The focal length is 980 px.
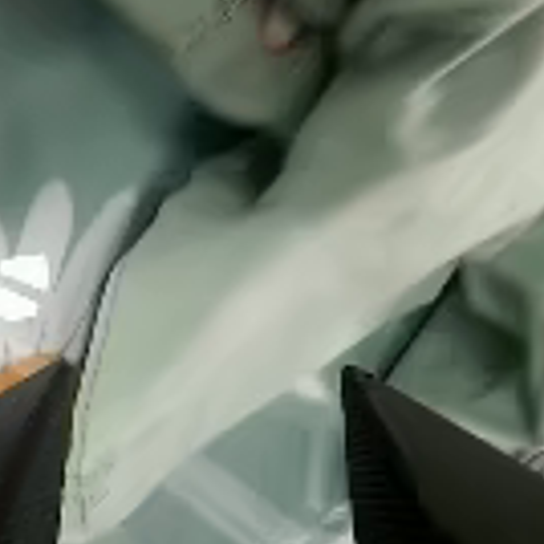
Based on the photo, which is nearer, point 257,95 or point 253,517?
point 257,95

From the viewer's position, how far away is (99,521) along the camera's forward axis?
252mm

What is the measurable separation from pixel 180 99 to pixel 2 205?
0.161 ft

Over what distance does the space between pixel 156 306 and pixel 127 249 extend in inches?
0.60

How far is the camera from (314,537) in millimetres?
391

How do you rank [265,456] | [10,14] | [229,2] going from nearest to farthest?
[10,14] → [229,2] → [265,456]

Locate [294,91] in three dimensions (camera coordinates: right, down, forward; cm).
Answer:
(0.5, -4.5, 24.0)

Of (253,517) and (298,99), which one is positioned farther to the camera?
(253,517)

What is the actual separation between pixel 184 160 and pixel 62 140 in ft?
0.127

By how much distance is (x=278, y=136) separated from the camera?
24.3cm

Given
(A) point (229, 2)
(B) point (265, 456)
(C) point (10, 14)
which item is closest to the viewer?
(C) point (10, 14)

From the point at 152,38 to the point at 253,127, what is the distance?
0.155 feet

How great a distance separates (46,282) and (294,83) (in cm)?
8.0

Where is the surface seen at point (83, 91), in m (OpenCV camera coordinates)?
(-0.037, -0.035, 0.189)

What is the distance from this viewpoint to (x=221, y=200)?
0.750ft

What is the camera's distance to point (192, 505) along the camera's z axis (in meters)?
0.298

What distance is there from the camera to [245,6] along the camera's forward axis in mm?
213

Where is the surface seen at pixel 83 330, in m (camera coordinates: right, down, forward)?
(-0.042, 0.013, 0.218)

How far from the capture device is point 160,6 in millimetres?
194

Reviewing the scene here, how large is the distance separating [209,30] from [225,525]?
0.177 metres

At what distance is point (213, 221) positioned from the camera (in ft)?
0.744

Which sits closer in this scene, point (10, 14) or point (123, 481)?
point (10, 14)

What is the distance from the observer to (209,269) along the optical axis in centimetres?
22.6
